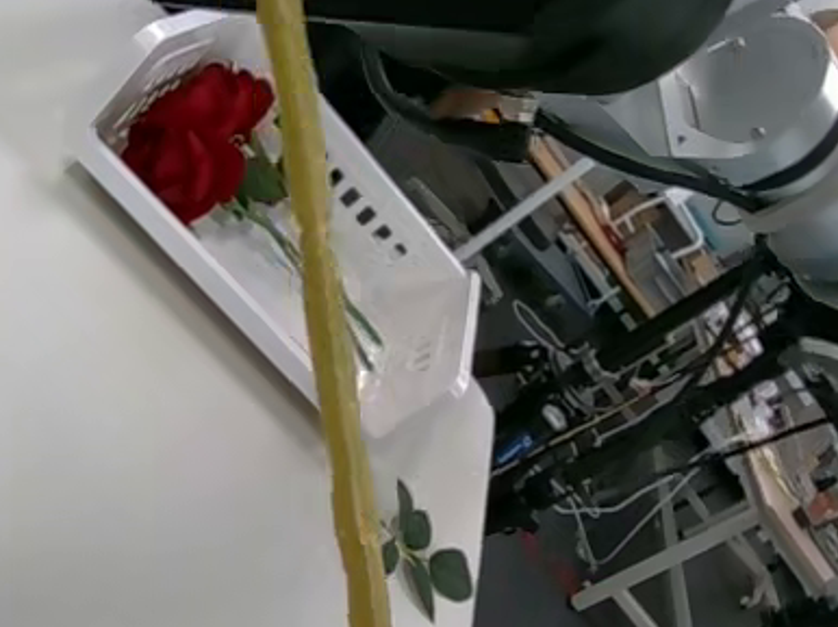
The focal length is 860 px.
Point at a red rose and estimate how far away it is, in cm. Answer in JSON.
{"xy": [189, 148], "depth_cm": 65.0}
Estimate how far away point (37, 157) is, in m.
0.617
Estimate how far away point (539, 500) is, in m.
1.128
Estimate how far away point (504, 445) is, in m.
1.170
